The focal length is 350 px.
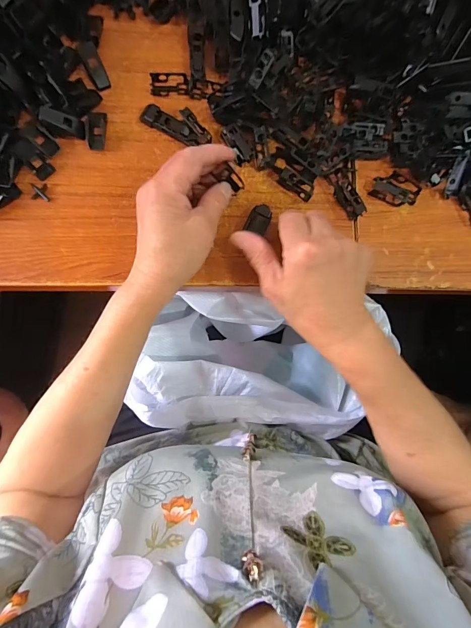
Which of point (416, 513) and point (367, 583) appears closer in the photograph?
point (367, 583)

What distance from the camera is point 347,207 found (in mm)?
376

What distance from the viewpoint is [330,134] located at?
0.366 meters

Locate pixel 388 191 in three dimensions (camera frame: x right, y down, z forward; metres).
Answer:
(0.165, -0.132, 0.380)

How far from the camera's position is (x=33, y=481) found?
282mm

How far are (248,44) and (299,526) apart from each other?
1.433 feet

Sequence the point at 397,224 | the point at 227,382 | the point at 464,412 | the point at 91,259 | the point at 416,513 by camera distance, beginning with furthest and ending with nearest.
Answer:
the point at 464,412, the point at 227,382, the point at 397,224, the point at 91,259, the point at 416,513

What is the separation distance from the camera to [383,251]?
37.7 cm

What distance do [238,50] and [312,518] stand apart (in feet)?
1.414

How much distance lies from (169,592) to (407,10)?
0.489m

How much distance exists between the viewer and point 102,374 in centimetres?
30.5

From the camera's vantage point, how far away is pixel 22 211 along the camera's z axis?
34.4cm

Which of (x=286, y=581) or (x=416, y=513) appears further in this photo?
(x=416, y=513)

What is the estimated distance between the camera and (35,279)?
33.9 cm

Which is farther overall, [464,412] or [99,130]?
[464,412]

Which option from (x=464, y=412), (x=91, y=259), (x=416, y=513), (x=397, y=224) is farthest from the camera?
(x=464, y=412)

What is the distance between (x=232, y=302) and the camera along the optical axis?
43.4 cm

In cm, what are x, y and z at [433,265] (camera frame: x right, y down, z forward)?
(21.6, -5.3, 38.3)

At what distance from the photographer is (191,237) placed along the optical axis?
29.6cm

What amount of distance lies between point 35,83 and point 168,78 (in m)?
0.128

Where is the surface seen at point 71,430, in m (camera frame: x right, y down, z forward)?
(-0.138, 0.098, 0.297)

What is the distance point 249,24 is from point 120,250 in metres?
0.265

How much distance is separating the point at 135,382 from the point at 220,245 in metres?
0.196
